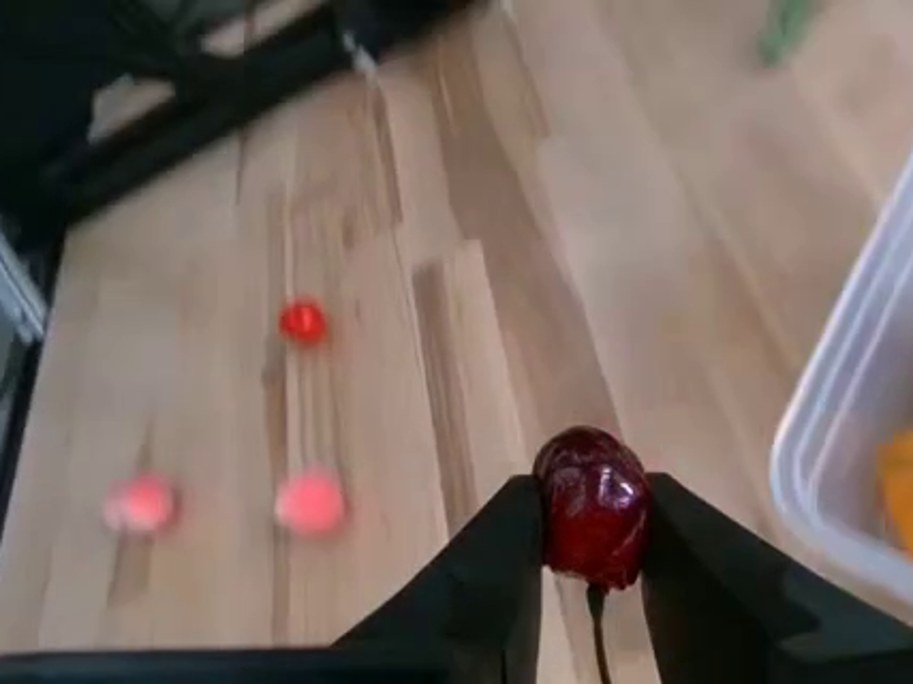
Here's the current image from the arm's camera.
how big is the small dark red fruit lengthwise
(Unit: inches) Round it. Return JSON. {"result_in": 1}
